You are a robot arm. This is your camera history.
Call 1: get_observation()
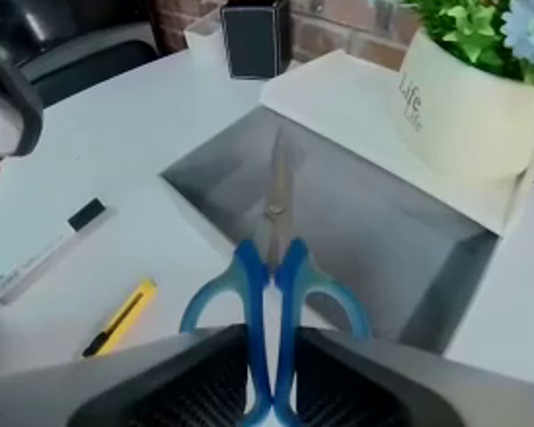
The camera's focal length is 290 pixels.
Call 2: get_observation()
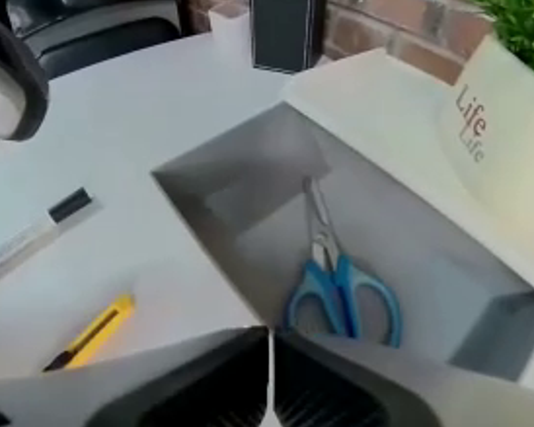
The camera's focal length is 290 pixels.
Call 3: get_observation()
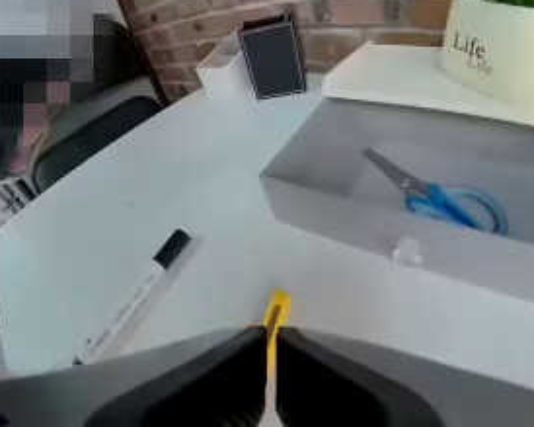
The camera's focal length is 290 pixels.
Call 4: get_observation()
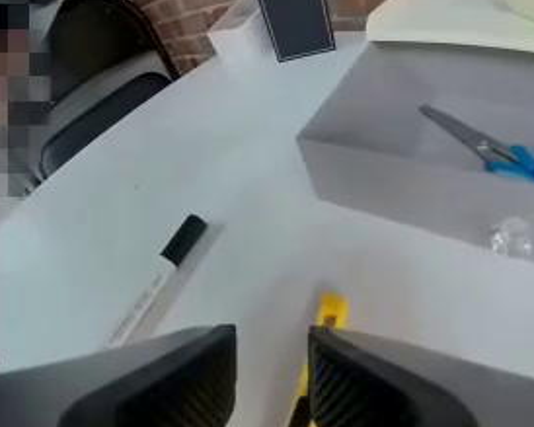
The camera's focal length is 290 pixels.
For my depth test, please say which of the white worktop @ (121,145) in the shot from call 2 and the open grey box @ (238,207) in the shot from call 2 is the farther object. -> white worktop
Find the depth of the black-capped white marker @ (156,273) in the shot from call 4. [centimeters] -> 19.0
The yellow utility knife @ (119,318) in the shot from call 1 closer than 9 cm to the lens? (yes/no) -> No.
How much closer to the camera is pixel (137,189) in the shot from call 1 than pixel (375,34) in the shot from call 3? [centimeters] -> 8.3
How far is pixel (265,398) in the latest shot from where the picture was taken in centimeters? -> 13.3
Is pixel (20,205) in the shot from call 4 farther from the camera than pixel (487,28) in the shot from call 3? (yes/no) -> Yes.
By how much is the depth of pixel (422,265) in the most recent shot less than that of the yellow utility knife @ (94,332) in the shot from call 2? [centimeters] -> 2.8
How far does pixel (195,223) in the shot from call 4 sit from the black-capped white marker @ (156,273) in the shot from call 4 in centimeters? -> 4.5
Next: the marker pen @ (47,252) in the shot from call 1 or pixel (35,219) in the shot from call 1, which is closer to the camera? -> marker pen @ (47,252) in the shot from call 1
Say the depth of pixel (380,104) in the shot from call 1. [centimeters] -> 25.3
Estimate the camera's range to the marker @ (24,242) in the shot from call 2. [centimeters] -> 21.6
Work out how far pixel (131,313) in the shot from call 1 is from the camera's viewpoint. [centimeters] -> 21.6
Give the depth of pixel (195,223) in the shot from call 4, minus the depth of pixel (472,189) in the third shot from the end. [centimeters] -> 6.1
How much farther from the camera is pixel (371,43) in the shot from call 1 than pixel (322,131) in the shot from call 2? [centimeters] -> 13.5
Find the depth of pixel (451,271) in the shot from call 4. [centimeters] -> 14.1
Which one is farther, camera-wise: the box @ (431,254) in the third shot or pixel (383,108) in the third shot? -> pixel (383,108) in the third shot
